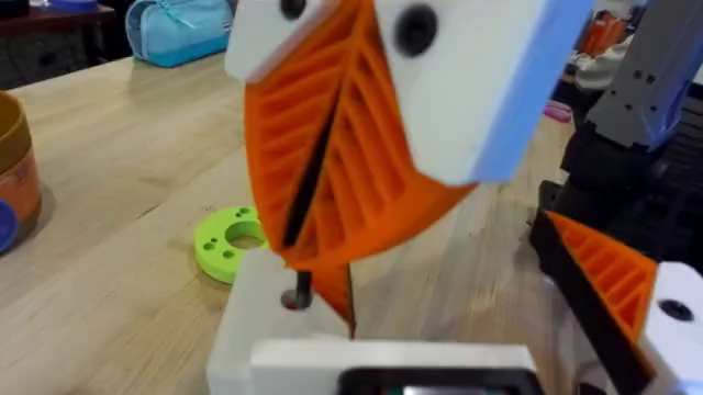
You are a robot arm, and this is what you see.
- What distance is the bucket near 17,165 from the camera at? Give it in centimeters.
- around 29.9 centimeters
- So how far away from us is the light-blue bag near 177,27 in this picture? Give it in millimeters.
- around 663 millimeters
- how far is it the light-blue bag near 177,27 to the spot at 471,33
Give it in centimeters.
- around 69.8 centimeters
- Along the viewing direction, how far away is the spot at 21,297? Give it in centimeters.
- around 29.4 centimeters
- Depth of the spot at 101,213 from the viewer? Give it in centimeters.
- around 37.7 centimeters
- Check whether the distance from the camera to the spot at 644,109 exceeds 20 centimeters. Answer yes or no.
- yes
